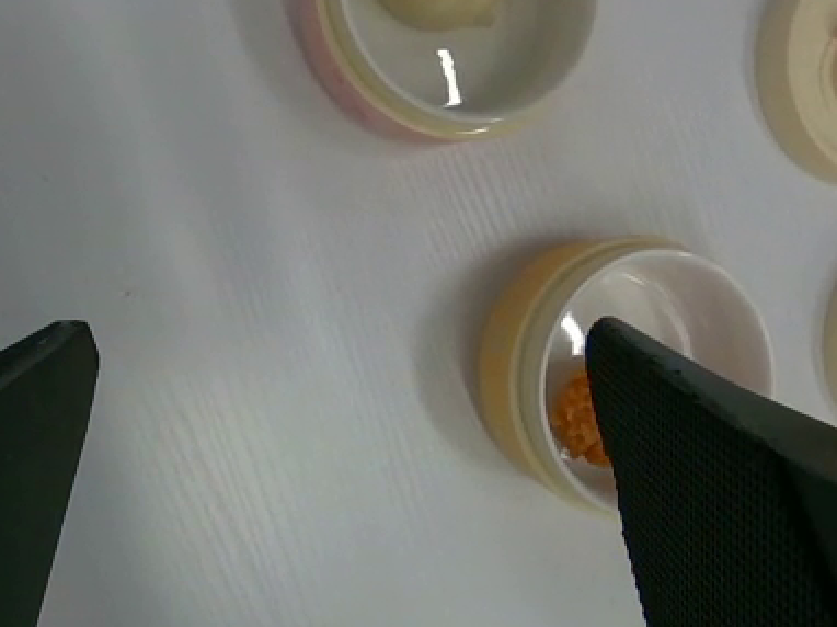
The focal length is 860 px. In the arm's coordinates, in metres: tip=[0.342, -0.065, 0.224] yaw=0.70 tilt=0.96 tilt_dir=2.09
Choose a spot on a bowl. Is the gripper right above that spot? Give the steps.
Bowl: pixel (399, 99)
Going straight down, the gripper lands at: (217, 310)
Error right in the picture ≈ 0.061 m
Error up in the picture ≈ 0.078 m
Picture right, in the arm's axes = (cos(yaw), sin(yaw)) = (cos(0.70), sin(0.70)) = (0.765, 0.644)
Picture up, in the arm's axes = (-sin(yaw), cos(yaw)) = (-0.644, 0.765)
Move = error right × picture right + error up × picture up = 0.061 × (0.765, 0.644) + 0.078 × (-0.644, 0.765) = (-0.004, 0.099) m
Target = tip + move = (0.342, -0.065) + (-0.004, 0.099) = (0.338, 0.034) m
Length of the move = √((-0.004)² + 0.099²) = 0.099 m
Lined up (within 0.02 m)? 0.099 ≥ 0.02, so no
